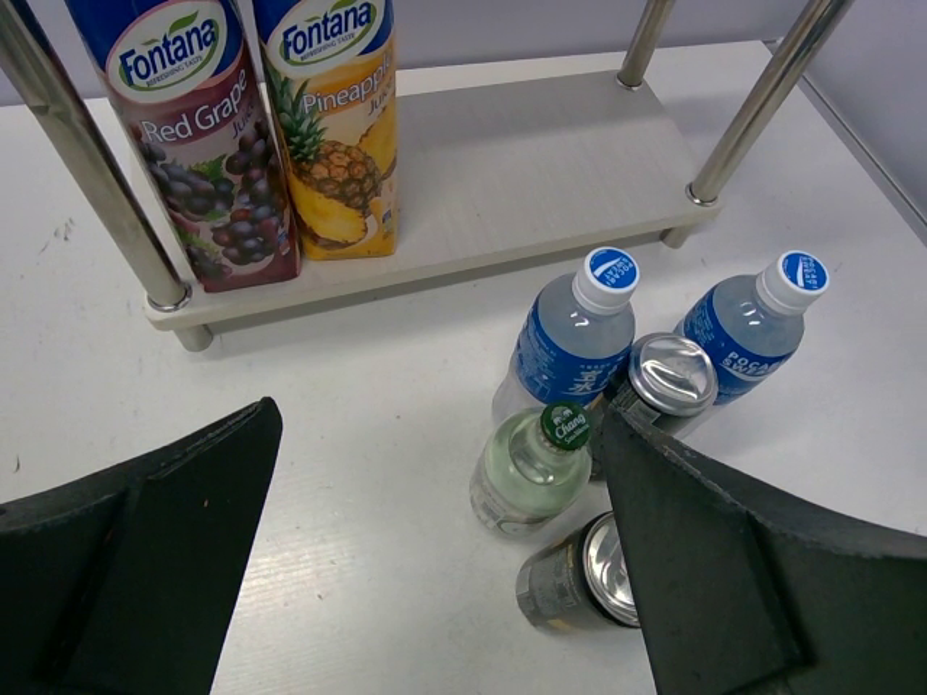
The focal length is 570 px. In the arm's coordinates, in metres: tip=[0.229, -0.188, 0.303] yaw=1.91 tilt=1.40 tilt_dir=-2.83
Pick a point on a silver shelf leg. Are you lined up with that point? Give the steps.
Silver shelf leg: at (31, 64)
Spot straight below the gripper: (396, 576)
Error right in the image ≈ -0.179 m
Error up in the image ≈ 0.167 m
Image right, in the arm's axes = (cos(yaw), sin(yaw)) = (cos(1.91), sin(1.91)) = (-0.333, 0.943)
Image up, in the arm's axes = (-sin(yaw), cos(yaw)) = (-0.943, -0.333)
Move = error right · image right + error up · image up = -0.179 · (-0.333, 0.943) + 0.167 · (-0.943, -0.333) = (-0.098, -0.224) m
Goal = tip + move = (0.229, -0.188) + (-0.098, -0.224) = (0.131, -0.412) m
Length of the move = √((-0.098)² + (-0.224)²) = 0.244 m
Lined up (within 0.02 m)? 0.244 ≥ 0.02, so no
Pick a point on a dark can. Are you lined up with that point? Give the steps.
Dark can: at (571, 585)
Spot straight below the gripper: (396, 576)
Error right in the image ≈ 0.085 m
Error up in the image ≈ -0.020 m
Image right, in the arm's axes = (cos(yaw), sin(yaw)) = (cos(1.91), sin(1.91)) = (-0.333, 0.943)
Image up, in the arm's axes = (-sin(yaw), cos(yaw)) = (-0.943, -0.333)
Move = error right · image right + error up · image up = 0.085 · (-0.333, 0.943) + (-0.020) · (-0.943, -0.333) = (-0.009, 0.087) m
Goal = tip + move = (0.229, -0.188) + (-0.009, 0.087) = (0.220, -0.101) m
Length of the move = √((-0.009)² + 0.087²) = 0.087 m
Lined up (within 0.02 m)? 0.087 ≥ 0.02, so no
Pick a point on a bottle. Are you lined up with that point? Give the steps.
Bottle: at (577, 333)
Spot straight below the gripper: (396, 576)
Error right in the image ≈ 0.085 m
Error up in the image ≈ 0.105 m
Image right, in the arm's axes = (cos(yaw), sin(yaw)) = (cos(1.91), sin(1.91)) = (-0.333, 0.943)
Image up, in the arm's axes = (-sin(yaw), cos(yaw)) = (-0.943, -0.333)
Move = error right · image right + error up · image up = 0.085 · (-0.333, 0.943) + 0.105 · (-0.943, -0.333) = (-0.127, 0.045) m
Goal = tip + move = (0.229, -0.188) + (-0.127, 0.045) = (0.102, -0.143) m
Length of the move = √((-0.127)² + 0.045²) = 0.135 m
Lined up (within 0.02 m)? 0.135 ≥ 0.02, so no
